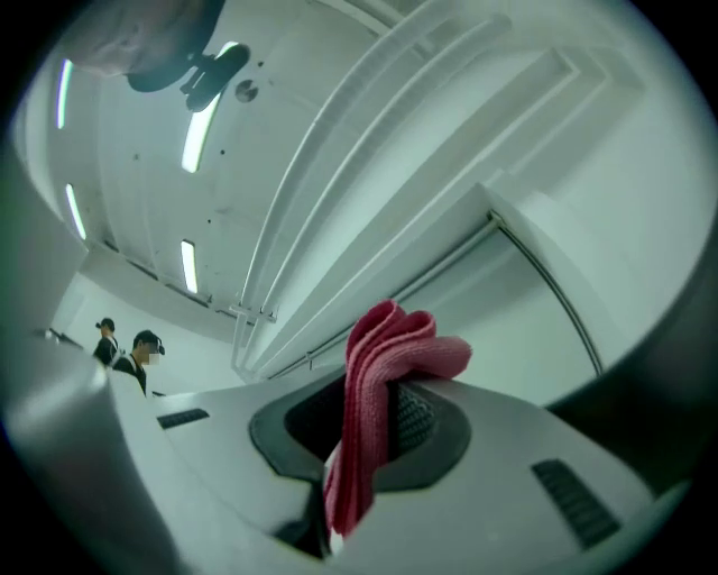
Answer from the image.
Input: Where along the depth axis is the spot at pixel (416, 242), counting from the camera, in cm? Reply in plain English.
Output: The spot at pixel (416, 242) has a depth from the camera of 69 centimetres.
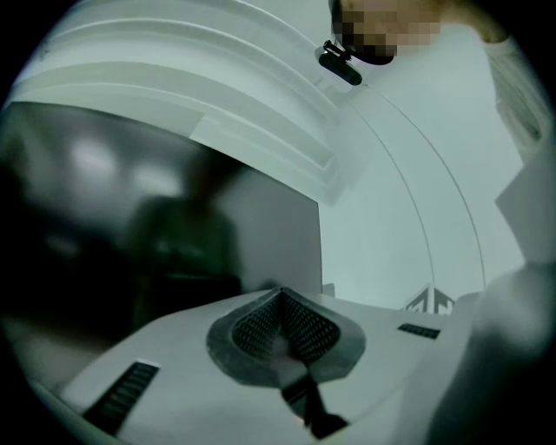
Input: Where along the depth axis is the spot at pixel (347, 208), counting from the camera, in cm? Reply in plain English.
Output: The spot at pixel (347, 208) has a depth from the camera of 89 centimetres.
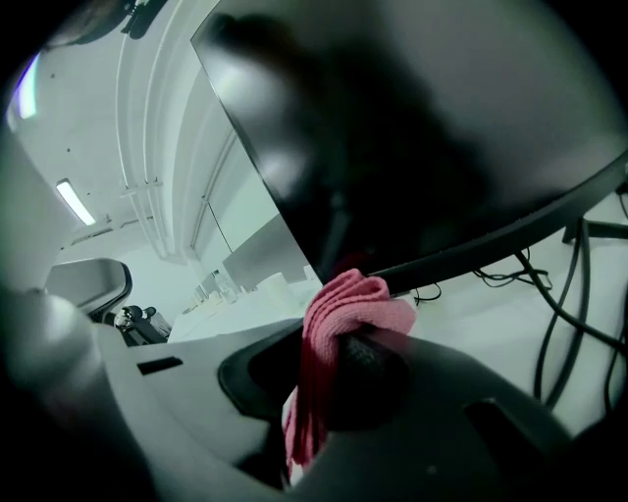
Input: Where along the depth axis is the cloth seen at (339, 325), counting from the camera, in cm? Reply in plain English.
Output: The cloth seen at (339, 325) has a depth from the camera of 8 centimetres.
